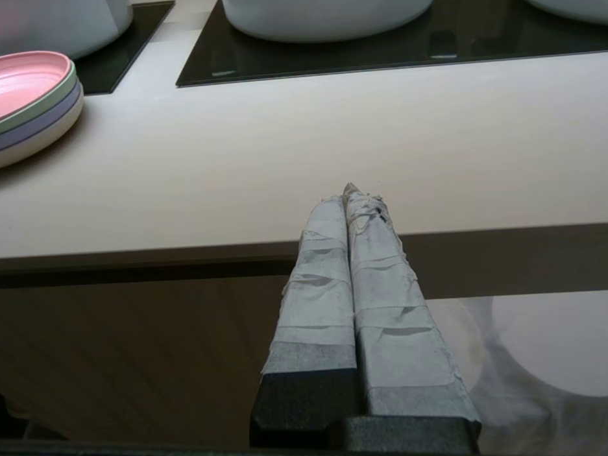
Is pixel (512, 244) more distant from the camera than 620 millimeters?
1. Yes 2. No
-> 2. No
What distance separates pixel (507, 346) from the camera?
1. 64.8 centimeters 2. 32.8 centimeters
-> 1. 64.8 centimeters
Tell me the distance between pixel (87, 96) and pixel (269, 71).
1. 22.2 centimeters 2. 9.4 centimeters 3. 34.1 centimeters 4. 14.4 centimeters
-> 1. 22.2 centimeters
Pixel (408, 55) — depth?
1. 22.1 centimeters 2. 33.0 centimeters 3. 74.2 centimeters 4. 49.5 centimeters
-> 4. 49.5 centimeters
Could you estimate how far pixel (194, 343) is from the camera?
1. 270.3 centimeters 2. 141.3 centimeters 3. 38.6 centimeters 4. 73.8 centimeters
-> 3. 38.6 centimeters
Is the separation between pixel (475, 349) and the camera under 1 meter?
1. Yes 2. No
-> 1. Yes
